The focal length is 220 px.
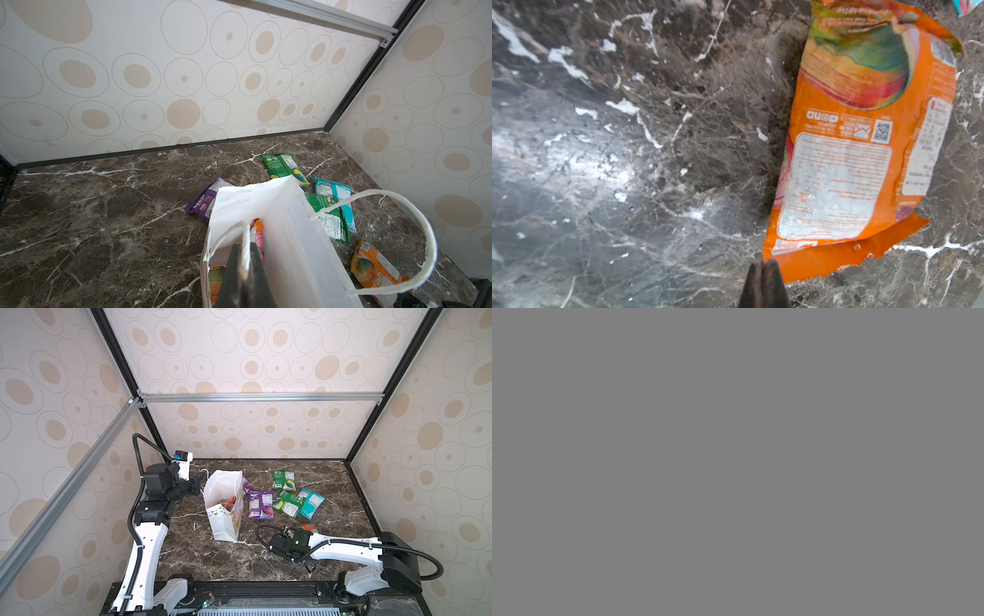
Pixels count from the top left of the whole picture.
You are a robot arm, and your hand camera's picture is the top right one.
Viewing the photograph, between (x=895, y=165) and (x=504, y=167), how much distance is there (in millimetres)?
192

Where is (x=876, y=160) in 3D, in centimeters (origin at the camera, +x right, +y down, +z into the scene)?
(7.9, 0.4, 11.5)

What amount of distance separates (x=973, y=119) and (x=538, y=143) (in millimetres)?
323

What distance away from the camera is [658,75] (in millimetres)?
113

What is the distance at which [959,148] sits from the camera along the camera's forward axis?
7.39 inches

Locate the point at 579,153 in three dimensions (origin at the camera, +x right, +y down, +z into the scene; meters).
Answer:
(-0.074, -0.001, 0.115)

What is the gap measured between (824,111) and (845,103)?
12 mm

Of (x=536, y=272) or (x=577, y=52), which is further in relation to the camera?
(x=536, y=272)

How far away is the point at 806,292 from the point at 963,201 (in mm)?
198

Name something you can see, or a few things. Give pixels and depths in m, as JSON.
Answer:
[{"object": "orange packet", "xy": [852, 143], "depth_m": 0.111}, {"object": "table", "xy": [587, 157], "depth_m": 0.116}]

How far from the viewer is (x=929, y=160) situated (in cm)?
12.5

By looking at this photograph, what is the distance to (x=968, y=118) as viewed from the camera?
0.593ft

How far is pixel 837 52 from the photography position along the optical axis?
10.4cm

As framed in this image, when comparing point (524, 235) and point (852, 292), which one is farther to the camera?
point (852, 292)

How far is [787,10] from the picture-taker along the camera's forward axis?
0.12m

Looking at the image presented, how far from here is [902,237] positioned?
0.14 metres

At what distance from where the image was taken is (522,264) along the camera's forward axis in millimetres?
122

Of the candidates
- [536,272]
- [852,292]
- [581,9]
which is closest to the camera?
[581,9]
